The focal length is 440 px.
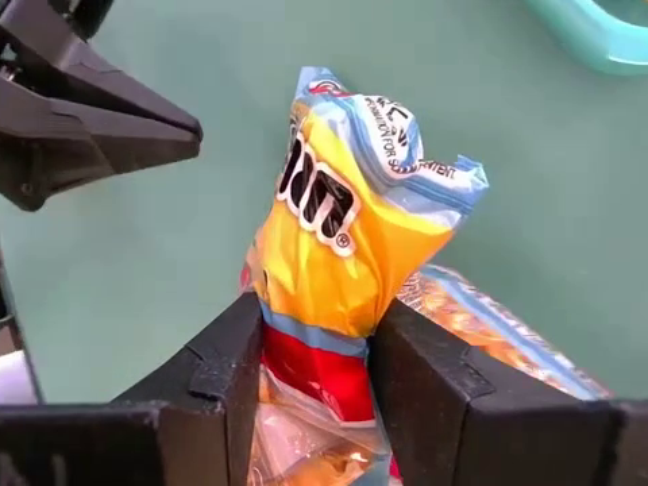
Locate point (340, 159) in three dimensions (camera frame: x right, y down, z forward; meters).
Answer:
(0.003, -0.016, 0.084)

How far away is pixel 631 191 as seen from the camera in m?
0.152

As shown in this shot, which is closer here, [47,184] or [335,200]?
[335,200]

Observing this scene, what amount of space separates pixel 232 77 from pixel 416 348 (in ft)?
0.616

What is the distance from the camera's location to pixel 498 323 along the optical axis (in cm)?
13.3

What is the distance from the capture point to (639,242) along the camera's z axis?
0.152 m

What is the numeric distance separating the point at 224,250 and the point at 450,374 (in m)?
0.177

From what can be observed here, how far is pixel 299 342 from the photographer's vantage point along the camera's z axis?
90 mm

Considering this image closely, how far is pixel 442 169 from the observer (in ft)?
0.277

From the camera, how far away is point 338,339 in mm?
88

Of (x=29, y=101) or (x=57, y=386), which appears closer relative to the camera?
(x=29, y=101)

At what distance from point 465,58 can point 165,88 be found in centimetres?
16.1

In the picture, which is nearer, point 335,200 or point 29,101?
point 335,200

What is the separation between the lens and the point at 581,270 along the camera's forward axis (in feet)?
0.522

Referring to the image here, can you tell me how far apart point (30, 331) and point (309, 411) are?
0.308 m

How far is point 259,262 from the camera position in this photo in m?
0.099

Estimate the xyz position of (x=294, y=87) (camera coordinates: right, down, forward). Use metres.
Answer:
(-0.014, -0.073, 0.205)

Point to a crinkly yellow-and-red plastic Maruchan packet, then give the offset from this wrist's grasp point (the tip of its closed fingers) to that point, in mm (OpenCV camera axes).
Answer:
(351,243), offset (5, -19, -25)
